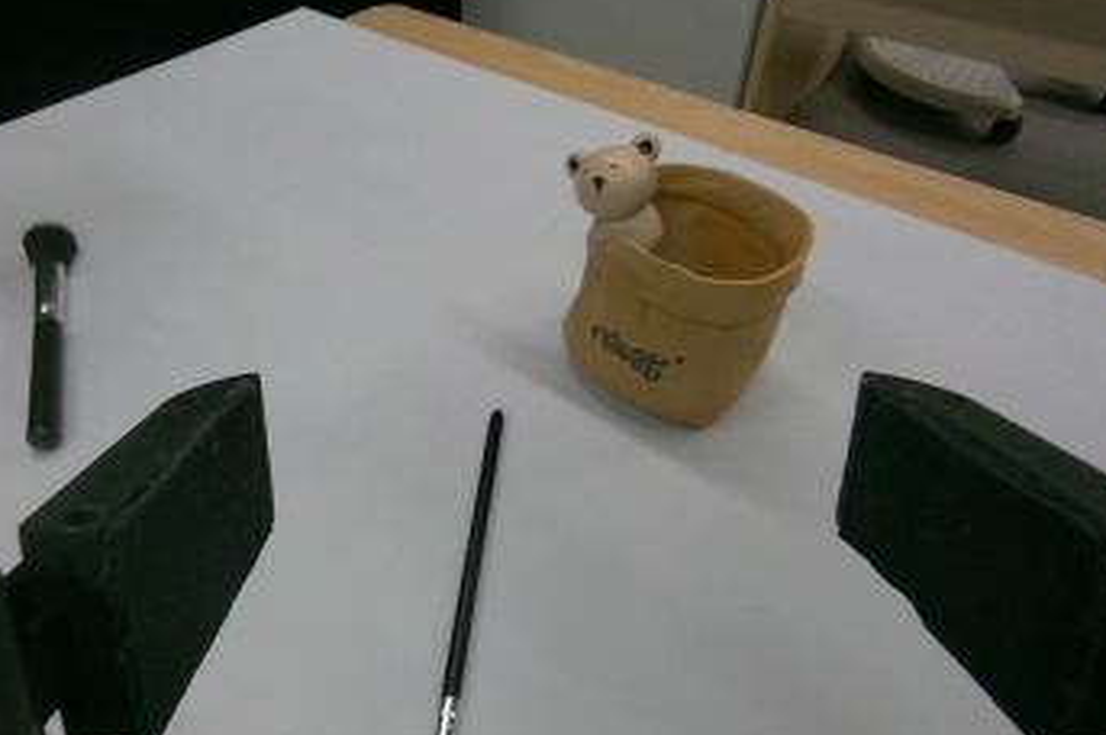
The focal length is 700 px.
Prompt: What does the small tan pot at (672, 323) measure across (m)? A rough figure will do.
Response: I'd put it at 0.07m.

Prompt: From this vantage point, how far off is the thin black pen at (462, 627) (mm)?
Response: I'd estimate 225mm.

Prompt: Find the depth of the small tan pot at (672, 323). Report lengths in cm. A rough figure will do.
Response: 25cm, roughly.

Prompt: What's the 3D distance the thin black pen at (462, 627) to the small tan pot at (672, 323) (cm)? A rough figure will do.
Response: Roughly 12cm.

